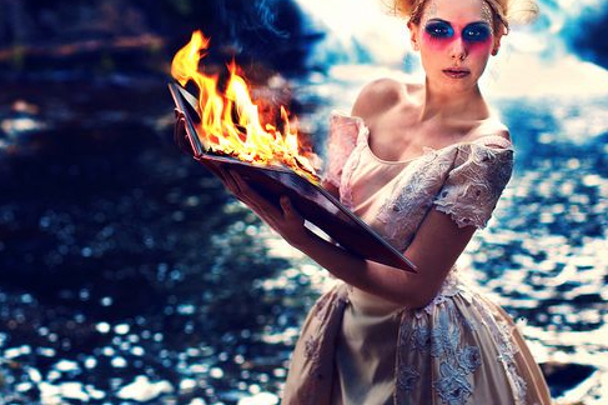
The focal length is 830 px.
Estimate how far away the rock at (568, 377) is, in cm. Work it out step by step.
Endpoints: (541, 368), (597, 368)
Real size: about 32.3 cm
Size in the image = 597 - 541 = 56 px
Distance from the camera = focal length * real size / size in the image = 830 * 32.3 / 56 = 478.7 cm
